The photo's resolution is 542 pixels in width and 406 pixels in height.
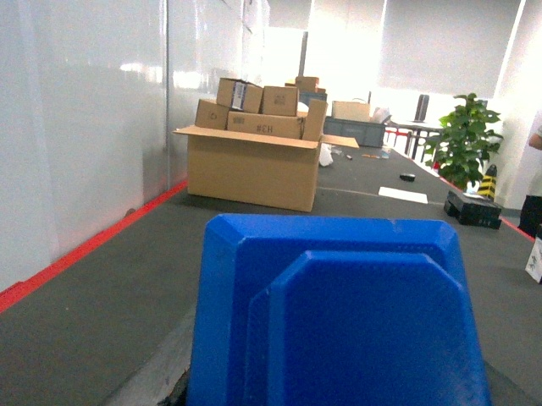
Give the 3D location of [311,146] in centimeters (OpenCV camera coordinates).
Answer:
(9.7, -19.4, 103.0)

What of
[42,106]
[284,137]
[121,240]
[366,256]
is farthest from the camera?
[284,137]

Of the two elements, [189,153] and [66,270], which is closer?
[66,270]

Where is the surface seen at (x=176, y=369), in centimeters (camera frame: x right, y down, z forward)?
(-2.0, 3.1, 6.6)

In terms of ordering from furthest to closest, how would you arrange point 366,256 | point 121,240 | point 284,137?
point 284,137 > point 121,240 > point 366,256

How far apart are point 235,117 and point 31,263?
748mm

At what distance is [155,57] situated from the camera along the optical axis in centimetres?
111.0

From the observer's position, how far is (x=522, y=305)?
765 millimetres

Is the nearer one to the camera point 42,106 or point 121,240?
point 42,106

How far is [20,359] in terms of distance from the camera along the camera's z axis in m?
0.494

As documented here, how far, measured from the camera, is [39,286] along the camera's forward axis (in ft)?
2.182

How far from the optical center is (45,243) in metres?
0.726

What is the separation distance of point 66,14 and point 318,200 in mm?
963

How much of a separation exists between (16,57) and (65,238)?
38.2 centimetres

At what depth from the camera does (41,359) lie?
49.6 cm

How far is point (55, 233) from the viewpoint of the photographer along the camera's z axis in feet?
2.473

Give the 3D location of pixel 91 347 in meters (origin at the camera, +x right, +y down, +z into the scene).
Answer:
(-0.289, 0.211, 0.529)

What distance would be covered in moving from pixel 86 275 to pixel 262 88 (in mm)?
818

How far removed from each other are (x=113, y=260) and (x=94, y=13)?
576 mm

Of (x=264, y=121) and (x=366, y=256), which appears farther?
(x=264, y=121)

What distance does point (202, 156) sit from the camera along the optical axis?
1216 millimetres

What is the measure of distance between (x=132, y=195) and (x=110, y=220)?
5.16 inches

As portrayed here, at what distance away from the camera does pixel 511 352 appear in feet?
2.017
